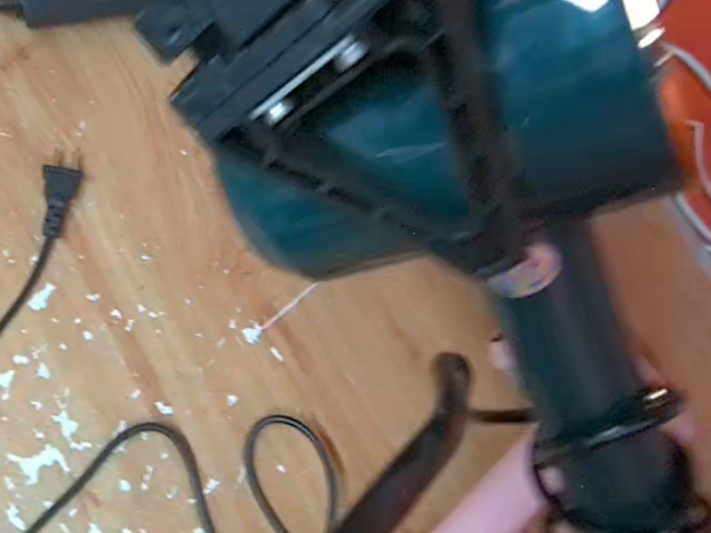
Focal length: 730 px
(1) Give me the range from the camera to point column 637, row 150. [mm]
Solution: Around 183 millimetres
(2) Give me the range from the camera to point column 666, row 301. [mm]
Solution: Around 644 millimetres
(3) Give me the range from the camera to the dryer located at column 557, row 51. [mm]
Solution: Around 173 millimetres
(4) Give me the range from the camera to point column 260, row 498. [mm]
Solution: Around 455 millimetres
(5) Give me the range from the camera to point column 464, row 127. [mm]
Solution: Around 175 millimetres
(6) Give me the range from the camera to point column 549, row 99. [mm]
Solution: Around 177 millimetres
